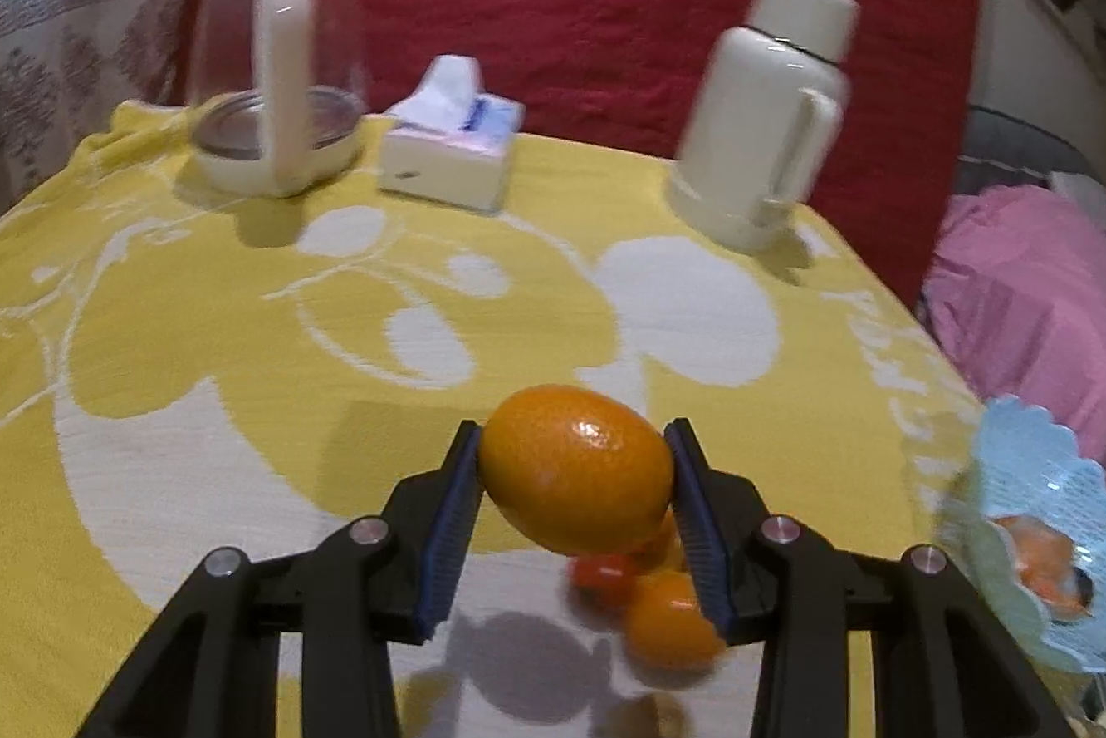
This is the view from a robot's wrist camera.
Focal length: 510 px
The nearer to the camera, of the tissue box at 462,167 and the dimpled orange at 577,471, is the dimpled orange.
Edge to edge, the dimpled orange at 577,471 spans 4 centimetres.
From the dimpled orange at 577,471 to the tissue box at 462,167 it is 30 centimetres.
